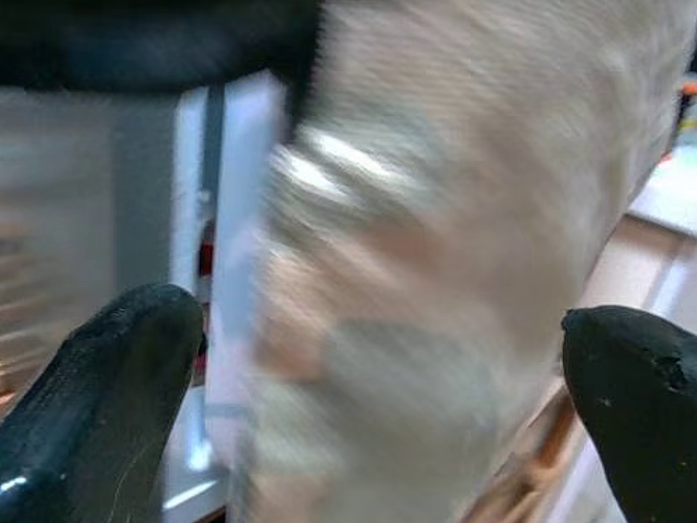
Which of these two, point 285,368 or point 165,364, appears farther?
point 285,368

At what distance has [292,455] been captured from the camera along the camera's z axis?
0.16m

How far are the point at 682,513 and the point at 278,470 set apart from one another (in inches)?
4.42

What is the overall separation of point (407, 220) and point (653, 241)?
0.51 m

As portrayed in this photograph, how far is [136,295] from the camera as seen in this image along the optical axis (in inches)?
3.34

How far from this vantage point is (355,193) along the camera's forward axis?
128 mm

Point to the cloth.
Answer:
(449, 287)

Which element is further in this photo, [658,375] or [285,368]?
[285,368]

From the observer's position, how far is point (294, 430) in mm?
154

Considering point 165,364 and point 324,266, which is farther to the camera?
point 324,266

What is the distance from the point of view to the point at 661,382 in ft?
0.24

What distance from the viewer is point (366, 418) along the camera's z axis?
0.520ft

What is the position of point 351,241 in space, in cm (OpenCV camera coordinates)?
(0.1, -0.5, 13.5)

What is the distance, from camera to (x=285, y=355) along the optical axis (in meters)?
0.15

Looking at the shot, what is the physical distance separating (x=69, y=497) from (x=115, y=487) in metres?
0.01

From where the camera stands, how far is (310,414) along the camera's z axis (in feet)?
0.50

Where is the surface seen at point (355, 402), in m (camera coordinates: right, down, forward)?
(0.002, 0.039, 0.155)

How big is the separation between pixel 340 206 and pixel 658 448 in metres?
0.08
